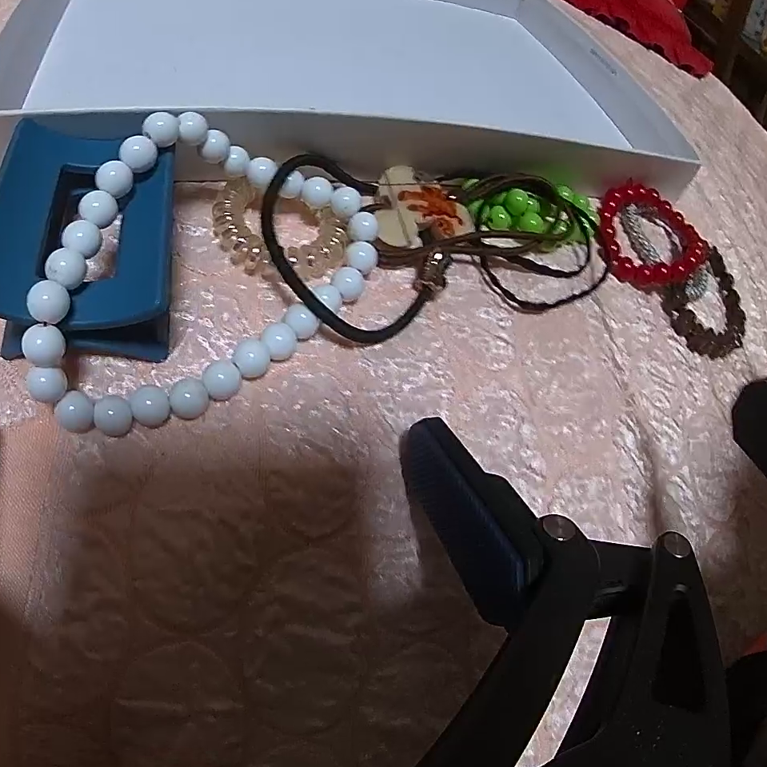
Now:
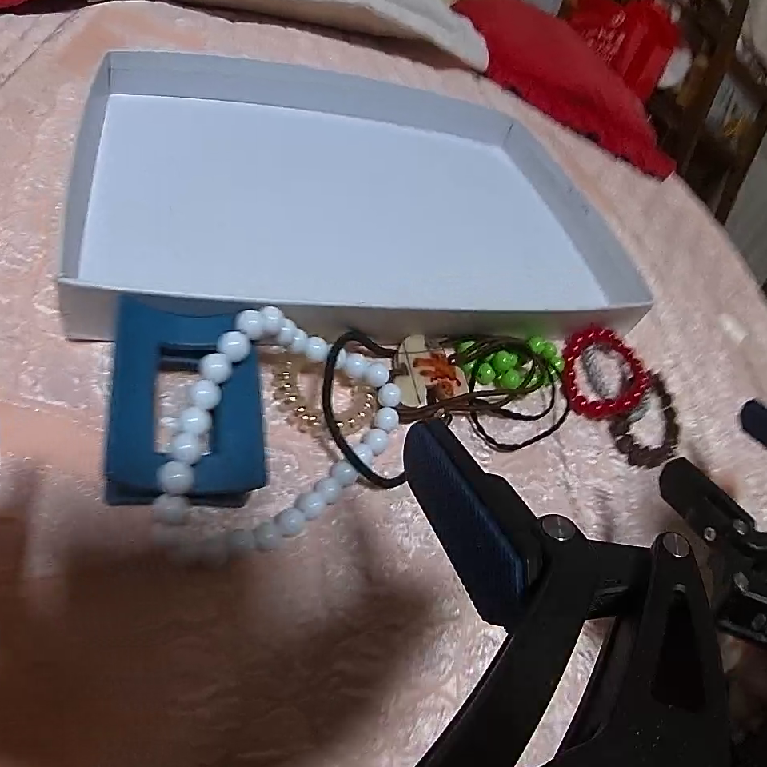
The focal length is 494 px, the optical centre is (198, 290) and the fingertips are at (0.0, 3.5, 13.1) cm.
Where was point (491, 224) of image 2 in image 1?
[503, 78]
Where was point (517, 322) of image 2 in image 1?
[534, 158]
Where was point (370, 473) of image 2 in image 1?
[338, 321]
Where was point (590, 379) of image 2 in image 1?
[634, 243]
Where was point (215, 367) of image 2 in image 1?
[111, 176]
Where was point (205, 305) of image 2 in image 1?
[117, 121]
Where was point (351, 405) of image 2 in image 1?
[314, 242]
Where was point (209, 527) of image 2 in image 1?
[115, 384]
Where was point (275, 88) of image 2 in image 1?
out of view
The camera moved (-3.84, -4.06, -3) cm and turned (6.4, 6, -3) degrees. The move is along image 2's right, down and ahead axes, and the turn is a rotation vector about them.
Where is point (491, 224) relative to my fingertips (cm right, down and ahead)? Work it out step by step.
Same point in image 1: (503, 78)
Lens distortion: too large to triangulate
Depth ≈ 27.8 cm
Right of the camera ≈ 19.0 cm
Down from the camera ≈ -4.3 cm
From the fingertips = (right, down, depth) − fingertips = (19.0, -4.3, 27.8) − (0.0, 3.5, 13.1) = (19.0, -7.8, 14.7) cm
Between the fingers? no
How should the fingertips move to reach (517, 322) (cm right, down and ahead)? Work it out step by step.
Same point in image 1: (534, 158)
Lens distortion: too large to triangulate
Depth ≈ 19.5 cm
Right of the camera ≈ 14.8 cm
Down from the camera ≈ 1.5 cm
From the fingertips = (right, down, depth) − fingertips = (14.8, 1.5, 19.5) − (0.0, 3.5, 13.1) = (14.8, -2.0, 6.4) cm
Between the fingers? no
